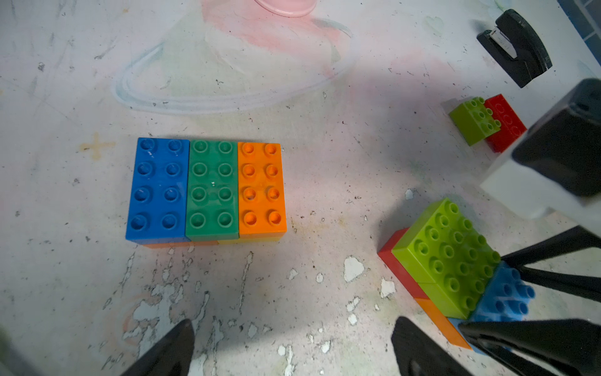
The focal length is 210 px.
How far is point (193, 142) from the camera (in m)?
0.14
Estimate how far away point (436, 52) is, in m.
0.30
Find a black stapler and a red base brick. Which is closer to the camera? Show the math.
Black stapler: pixel (516, 46), depth ≈ 30.4 cm
Red base brick: pixel (395, 260), depth ≈ 17.4 cm
Comparison: 17.4 < 30.4
Closer to the camera: red base brick
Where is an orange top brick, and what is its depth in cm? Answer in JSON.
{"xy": [262, 189], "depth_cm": 14.7}
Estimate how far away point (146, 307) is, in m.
0.15
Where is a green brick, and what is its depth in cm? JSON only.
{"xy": [211, 191], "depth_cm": 13.9}
